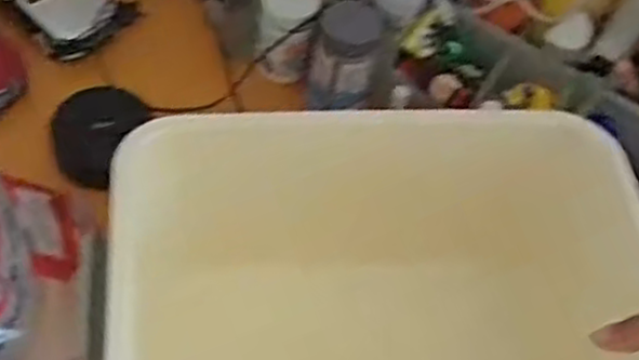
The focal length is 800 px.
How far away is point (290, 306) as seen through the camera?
2.025 ft

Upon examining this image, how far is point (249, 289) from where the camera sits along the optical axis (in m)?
0.607

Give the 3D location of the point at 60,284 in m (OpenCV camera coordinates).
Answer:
(-0.162, 0.066, 0.484)

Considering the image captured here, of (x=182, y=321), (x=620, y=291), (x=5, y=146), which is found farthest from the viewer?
(x=5, y=146)

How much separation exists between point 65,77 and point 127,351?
0.378 m

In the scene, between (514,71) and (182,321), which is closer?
(182,321)

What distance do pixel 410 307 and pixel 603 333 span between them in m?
0.156

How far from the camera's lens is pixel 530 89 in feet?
2.287

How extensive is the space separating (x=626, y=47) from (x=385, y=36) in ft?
0.649

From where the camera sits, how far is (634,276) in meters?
0.504

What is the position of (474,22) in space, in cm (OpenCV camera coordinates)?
(12.9, -13.4, 70.4)

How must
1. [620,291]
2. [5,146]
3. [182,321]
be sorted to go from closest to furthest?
[620,291] → [182,321] → [5,146]

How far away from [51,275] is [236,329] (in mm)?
169

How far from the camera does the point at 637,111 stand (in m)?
0.678

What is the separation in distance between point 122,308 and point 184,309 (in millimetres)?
174

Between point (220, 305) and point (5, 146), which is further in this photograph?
point (5, 146)

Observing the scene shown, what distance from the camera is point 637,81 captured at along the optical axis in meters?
0.670

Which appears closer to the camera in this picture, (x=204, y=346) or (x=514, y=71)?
(x=204, y=346)

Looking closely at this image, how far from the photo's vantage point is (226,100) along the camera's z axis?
2.425 ft

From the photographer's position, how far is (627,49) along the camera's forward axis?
2.307 ft

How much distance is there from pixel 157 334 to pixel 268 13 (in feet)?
0.972

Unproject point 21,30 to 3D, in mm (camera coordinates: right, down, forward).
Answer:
(-278, -139, 723)

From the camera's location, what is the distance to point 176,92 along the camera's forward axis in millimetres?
737
